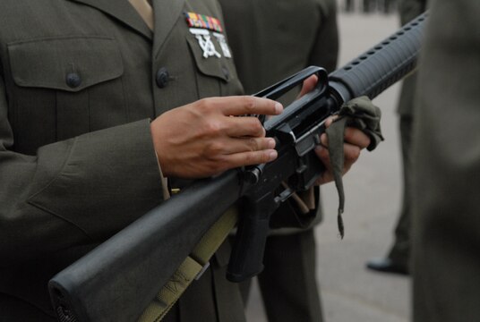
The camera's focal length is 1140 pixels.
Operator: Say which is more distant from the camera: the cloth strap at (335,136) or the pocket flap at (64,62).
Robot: the cloth strap
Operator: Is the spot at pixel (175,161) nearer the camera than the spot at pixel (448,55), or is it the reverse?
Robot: the spot at pixel (448,55)
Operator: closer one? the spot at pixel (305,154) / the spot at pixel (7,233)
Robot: the spot at pixel (7,233)
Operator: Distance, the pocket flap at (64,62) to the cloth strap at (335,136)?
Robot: around 0.41 m
